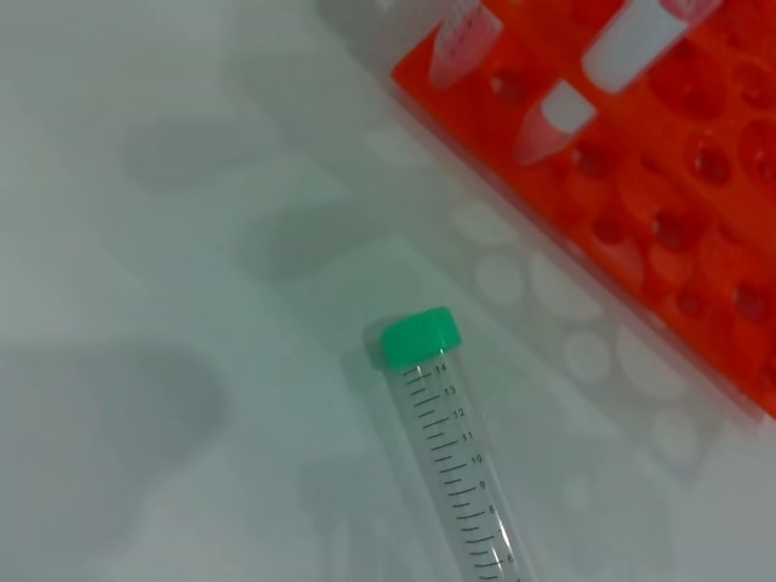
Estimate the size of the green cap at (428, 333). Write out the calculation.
True size: about 2.1 cm
Opposite edges: (384, 352), (455, 322)
Apparent size = sqrt((455 - 384)^2 + (352 - 322)^2) = 77 px
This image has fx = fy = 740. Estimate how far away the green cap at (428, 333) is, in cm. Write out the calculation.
Distance = focal length * true size / apparent size = 740 * 2.1 / 77 = 20.2 cm
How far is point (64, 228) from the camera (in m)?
0.188
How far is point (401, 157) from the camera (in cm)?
23.0
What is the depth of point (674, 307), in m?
0.237
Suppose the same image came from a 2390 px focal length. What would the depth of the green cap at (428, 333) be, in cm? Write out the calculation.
Distance = focal length * true size / apparent size = 2390 * 2.1 / 77 = 65.2 cm
